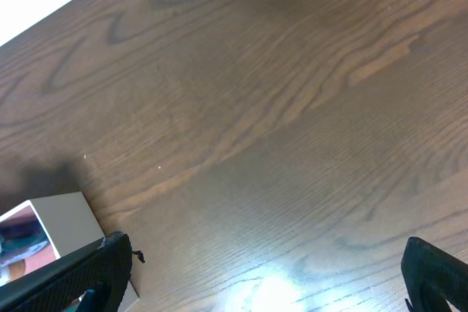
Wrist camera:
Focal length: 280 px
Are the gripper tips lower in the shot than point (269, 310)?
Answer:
no
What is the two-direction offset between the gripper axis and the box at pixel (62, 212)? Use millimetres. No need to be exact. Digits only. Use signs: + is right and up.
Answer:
(-277, -160)
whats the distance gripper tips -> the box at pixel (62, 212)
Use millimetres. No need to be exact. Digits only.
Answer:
401
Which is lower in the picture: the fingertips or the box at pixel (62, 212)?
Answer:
the fingertips
